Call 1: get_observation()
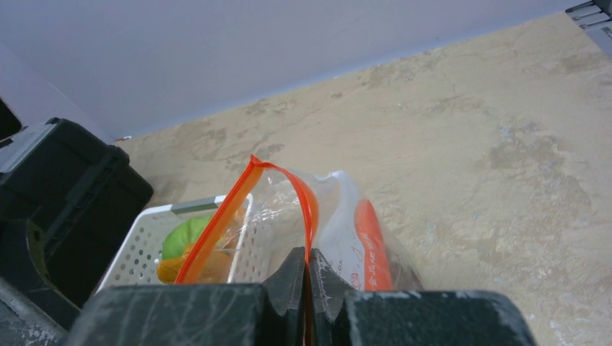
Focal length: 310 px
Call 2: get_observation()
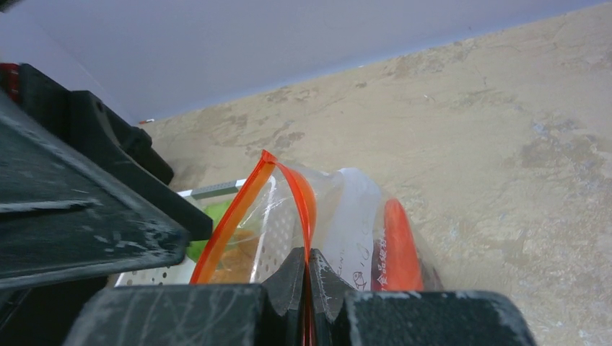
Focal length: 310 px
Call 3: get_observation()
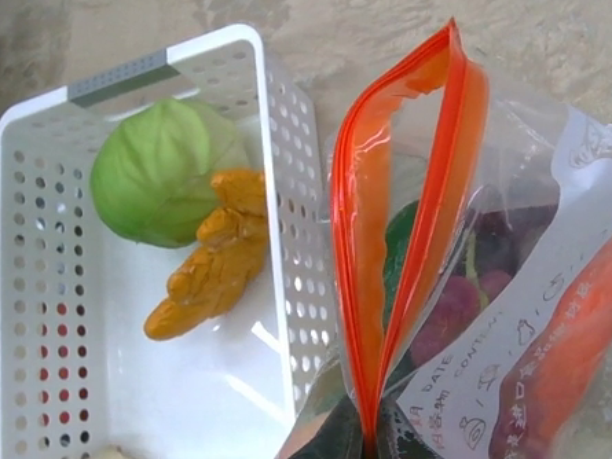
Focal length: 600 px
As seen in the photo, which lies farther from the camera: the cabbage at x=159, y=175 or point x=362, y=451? the cabbage at x=159, y=175
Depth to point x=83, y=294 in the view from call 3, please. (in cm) 46.6 centimeters
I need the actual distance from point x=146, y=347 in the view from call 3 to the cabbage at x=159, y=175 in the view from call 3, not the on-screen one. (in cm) 15.4 centimeters
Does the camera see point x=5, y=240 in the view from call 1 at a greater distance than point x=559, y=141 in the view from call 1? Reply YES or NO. NO
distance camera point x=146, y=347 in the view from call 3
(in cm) 44.8 centimeters
